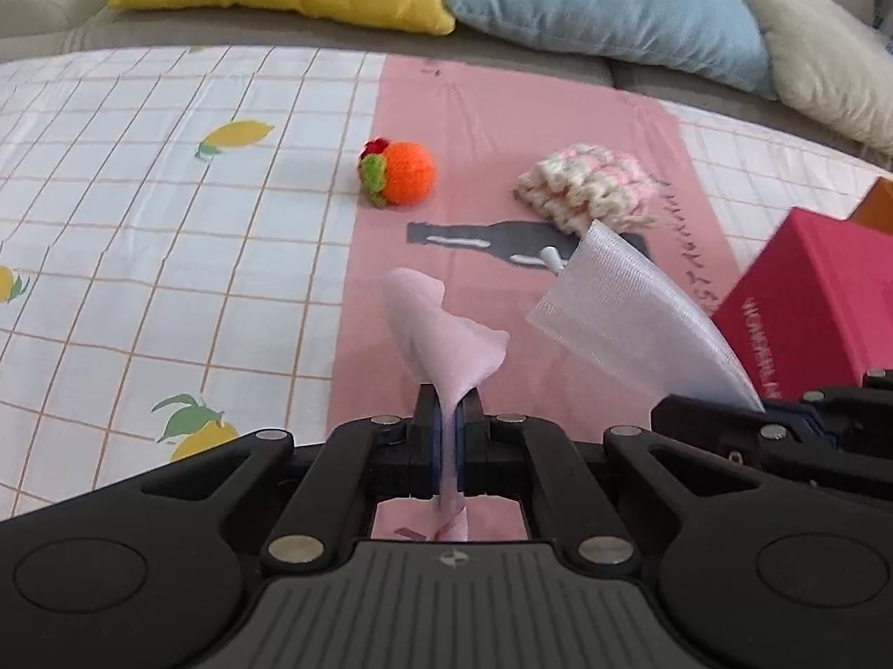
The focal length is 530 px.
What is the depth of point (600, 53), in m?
0.549
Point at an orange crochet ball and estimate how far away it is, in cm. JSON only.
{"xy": [409, 167], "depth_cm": 33.4}
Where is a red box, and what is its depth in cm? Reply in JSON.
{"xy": [833, 300], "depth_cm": 19.5}
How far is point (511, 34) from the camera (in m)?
0.528
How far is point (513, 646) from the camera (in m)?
0.044
